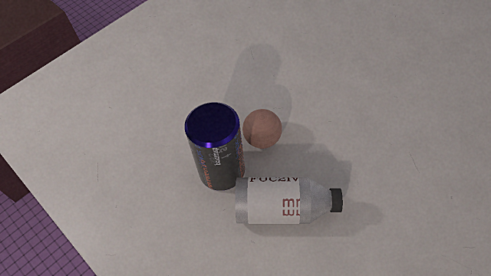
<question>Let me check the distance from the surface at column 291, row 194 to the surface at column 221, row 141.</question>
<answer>0.109 meters</answer>
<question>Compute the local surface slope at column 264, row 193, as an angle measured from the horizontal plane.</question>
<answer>8 degrees</answer>
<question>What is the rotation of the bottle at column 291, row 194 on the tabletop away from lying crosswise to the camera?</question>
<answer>1 degree</answer>
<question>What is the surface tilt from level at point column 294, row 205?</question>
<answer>36 degrees</answer>
